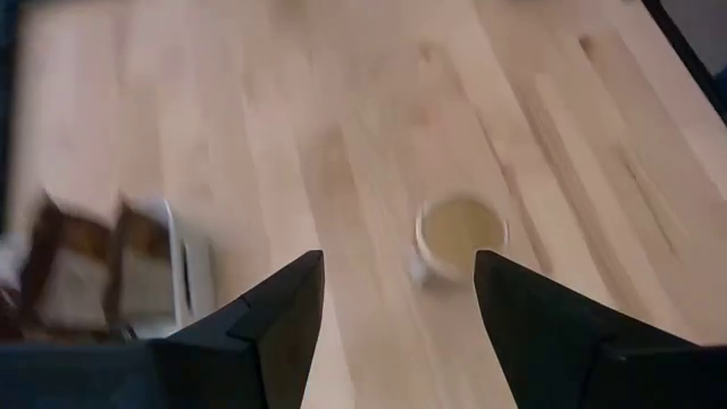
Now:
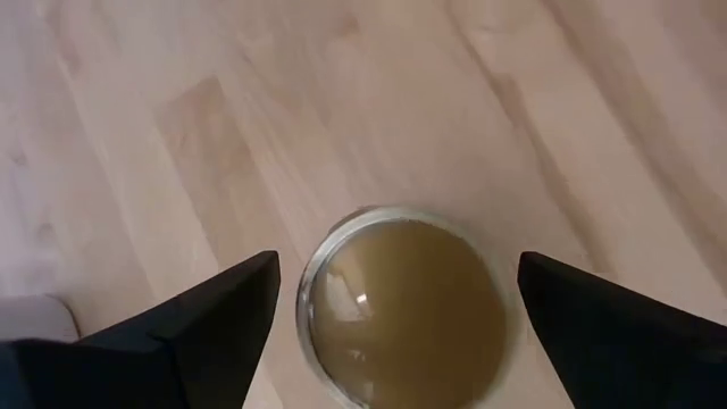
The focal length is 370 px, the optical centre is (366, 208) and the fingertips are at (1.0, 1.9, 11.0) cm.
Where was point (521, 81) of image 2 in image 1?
[517, 170]
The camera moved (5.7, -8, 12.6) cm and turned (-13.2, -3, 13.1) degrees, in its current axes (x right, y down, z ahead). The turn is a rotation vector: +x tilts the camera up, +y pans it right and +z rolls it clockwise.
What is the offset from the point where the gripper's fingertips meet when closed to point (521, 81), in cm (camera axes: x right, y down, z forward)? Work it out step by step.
Match in image 1: (517, 170)
Lens distortion: small
Without the rotation = (517, 170) rotated by (13.2, 3, -13.1) degrees = (527, 39)
Parallax in y = 39 - 81 = -42 px
Pixels from centre = 39 - 208 = -169 px
Depth = (focal length * move down - pixels from centre * move ahead) / parallax = (370 * (-8) - (-169) * 12.6) / (-42) = (-2960 - (-2129.4)) / (-42) = -830.6 / (-42) = 19.8 cm
Right of the camera = (x - centre x) * depth / focal length = (521 - 366) * 19.8 / 370 = 8.3 cm
Down from the camera = (y - centre y) * depth / focal length = (81 - 208) * 19.8 / 370 = -6.8 cm
Offset = (right, down, depth) - fingertips = (8.3, -6.8, 19.8) - (1.0, 1.9, 11.0) = (7.3, -8.7, 8.8) cm
Would the fingertips close on that exact spot? no
